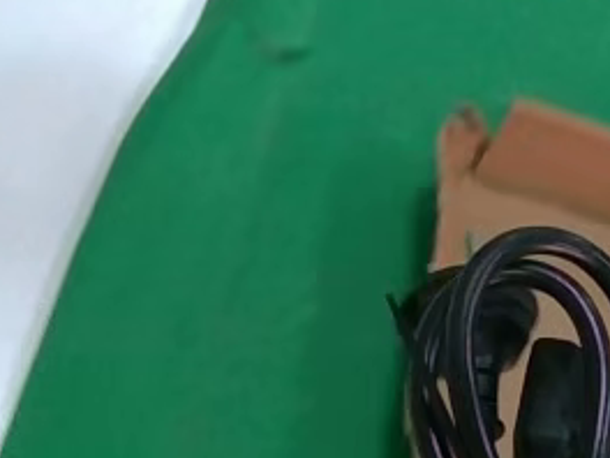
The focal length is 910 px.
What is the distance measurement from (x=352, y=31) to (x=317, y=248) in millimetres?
140

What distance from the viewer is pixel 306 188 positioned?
0.44 m

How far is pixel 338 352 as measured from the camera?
396mm

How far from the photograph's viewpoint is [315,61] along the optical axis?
1.568ft

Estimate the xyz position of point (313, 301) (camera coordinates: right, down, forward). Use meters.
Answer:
(0.004, 0.032, 0.405)

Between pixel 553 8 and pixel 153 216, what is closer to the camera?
pixel 153 216

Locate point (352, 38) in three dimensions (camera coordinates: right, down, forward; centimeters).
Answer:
(2.6, -10.2, 49.4)

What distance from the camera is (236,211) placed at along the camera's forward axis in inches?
16.51

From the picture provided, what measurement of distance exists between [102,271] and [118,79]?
0.338 feet

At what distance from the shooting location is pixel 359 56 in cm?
48.9

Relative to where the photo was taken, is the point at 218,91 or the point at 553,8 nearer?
the point at 218,91

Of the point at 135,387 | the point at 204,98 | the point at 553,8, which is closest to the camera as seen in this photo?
the point at 135,387

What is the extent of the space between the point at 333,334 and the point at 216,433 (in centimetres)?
6.8

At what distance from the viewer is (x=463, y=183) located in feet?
1.46

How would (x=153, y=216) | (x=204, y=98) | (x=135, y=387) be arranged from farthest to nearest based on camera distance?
(x=204, y=98), (x=153, y=216), (x=135, y=387)

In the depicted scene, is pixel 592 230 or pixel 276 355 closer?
pixel 276 355

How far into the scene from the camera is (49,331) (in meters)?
0.37

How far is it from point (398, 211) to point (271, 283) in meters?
0.08

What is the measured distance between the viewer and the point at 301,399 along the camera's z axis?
38.0 cm

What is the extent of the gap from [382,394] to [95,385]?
11.5cm

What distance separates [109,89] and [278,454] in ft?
0.62

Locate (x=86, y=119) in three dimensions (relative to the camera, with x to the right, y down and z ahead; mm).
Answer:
(-95, -49, 430)

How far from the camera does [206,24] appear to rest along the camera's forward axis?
18.35 inches
